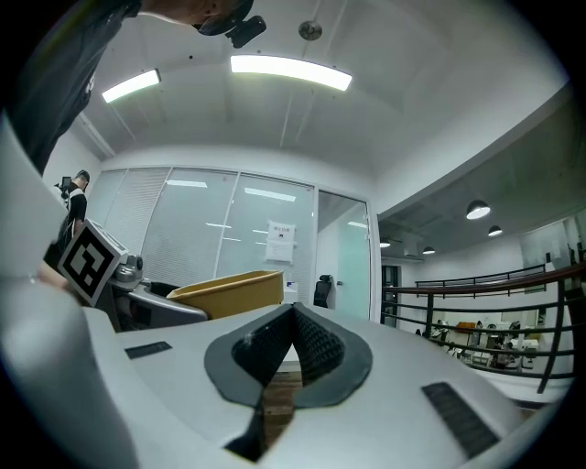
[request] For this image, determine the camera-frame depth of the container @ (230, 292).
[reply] 0.15 meters.
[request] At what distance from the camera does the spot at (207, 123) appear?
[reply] 1.85 meters.
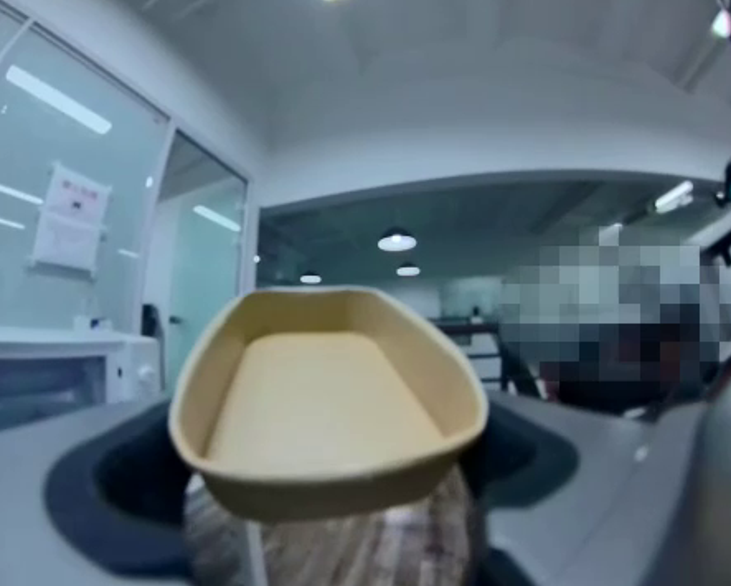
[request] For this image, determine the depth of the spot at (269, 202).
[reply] 2.11 meters.
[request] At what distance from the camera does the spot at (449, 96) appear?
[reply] 1.82 meters.
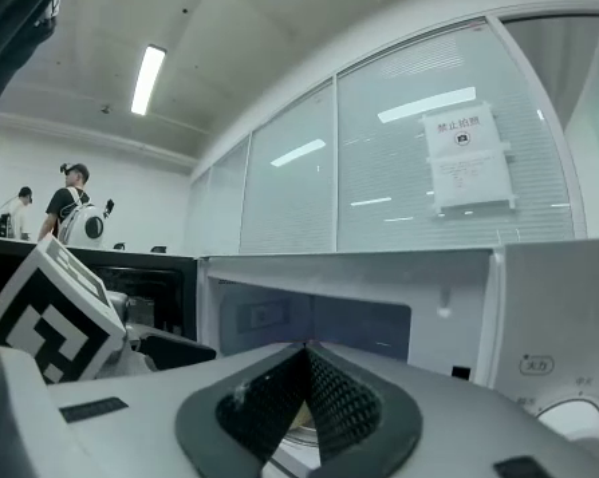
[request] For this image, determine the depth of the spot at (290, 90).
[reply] 1.64 meters.
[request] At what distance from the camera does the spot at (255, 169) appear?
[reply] 1.86 meters.
